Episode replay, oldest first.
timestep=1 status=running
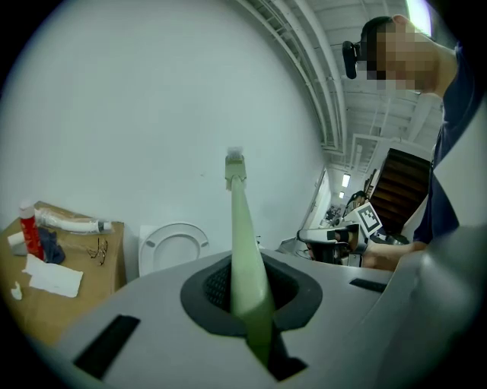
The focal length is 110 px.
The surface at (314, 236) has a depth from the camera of 21.3 centimetres.
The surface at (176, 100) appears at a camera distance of 45.2 centimetres.
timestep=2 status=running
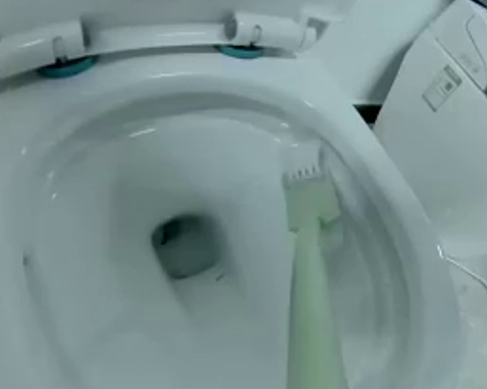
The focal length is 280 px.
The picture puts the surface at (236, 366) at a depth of 25.3 centimetres.
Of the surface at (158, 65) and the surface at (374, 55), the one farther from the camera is the surface at (374, 55).
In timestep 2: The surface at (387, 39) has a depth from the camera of 67.7 centimetres.
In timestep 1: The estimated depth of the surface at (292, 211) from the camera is 191.9 centimetres.
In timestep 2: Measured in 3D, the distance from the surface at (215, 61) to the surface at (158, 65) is 5.4 centimetres.
